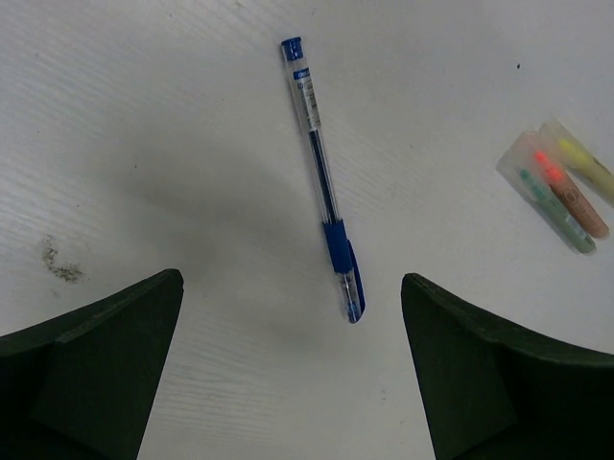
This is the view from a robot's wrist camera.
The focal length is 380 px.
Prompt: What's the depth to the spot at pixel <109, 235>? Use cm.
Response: 15.8 centimetres

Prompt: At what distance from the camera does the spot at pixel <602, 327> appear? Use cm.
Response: 32.2 centimetres

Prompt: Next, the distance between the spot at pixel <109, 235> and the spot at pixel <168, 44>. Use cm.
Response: 8.0 centimetres

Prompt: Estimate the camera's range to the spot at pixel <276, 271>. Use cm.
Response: 19.2 centimetres

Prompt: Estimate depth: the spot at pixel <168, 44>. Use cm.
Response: 13.8 centimetres

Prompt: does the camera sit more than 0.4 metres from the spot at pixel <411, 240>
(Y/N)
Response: N

